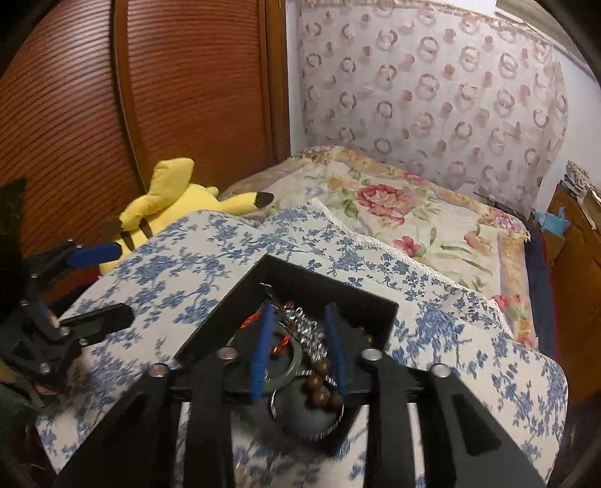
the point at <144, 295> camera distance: 24.9 centimetres
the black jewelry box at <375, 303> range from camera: 17.8 centimetres
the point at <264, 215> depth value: 76.8 centimetres
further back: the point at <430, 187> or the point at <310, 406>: the point at <430, 187>
